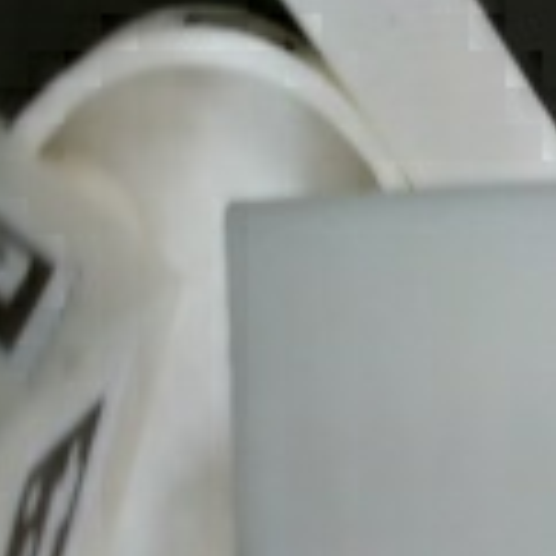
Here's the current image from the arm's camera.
Camera distance of the point at (420, 351)?
A) 2.7 centimetres
B) 4.3 centimetres
C) 1.6 centimetres
D) 7.1 centimetres
D
Please tell me the depth of the point at (434, 89) as seen from the camera.
A) 11.8 centimetres
B) 20.4 centimetres
C) 60.7 centimetres
D) 35.2 centimetres
A
Can you tell how far the point at (461, 411) is from the camera?
A) 7.1 centimetres
B) 10.8 centimetres
A
the point at (360, 438) or the point at (245, 6) nearer to camera
A) the point at (245, 6)
B) the point at (360, 438)
B
Can you tell how far the point at (48, 296) is from the camera?
A) 5.9 centimetres
B) 10.0 centimetres
B
I'd like the distance from the camera to the point at (333, 255).
A) 7.1 centimetres
B) 1.1 centimetres
C) 2.1 centimetres
D) 3.9 centimetres
A
